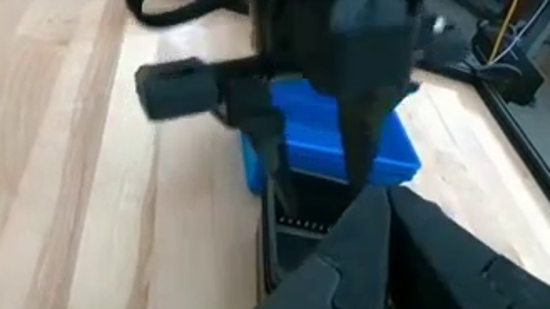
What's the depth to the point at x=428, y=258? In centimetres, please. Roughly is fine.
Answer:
Roughly 7 cm
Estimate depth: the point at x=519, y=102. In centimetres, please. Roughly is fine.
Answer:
Roughly 284 cm
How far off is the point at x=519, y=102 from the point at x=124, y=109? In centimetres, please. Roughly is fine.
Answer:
Roughly 279 cm
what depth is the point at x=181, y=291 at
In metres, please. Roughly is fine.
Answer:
Roughly 0.37 m
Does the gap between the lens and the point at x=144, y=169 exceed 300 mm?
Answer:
Yes
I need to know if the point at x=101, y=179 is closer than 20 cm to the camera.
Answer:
No
